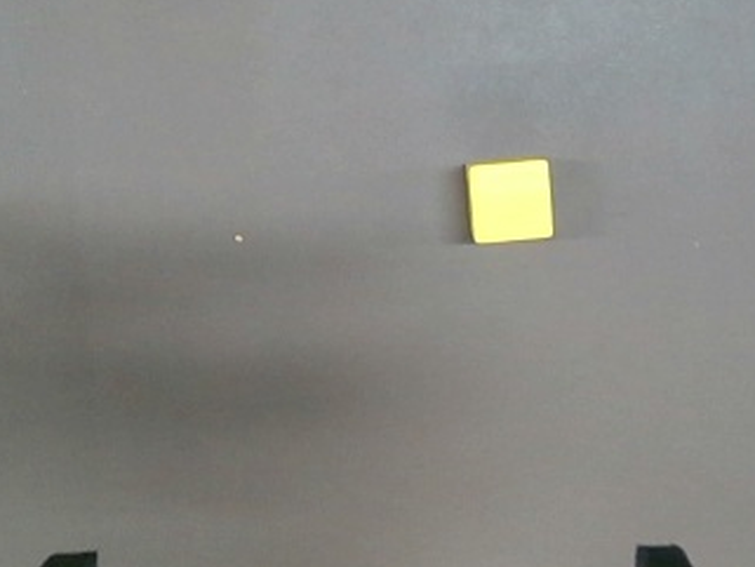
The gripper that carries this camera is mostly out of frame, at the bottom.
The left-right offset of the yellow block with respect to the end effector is 7 cm to the right.
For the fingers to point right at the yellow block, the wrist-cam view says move up.
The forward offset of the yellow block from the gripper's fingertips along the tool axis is 42 cm.
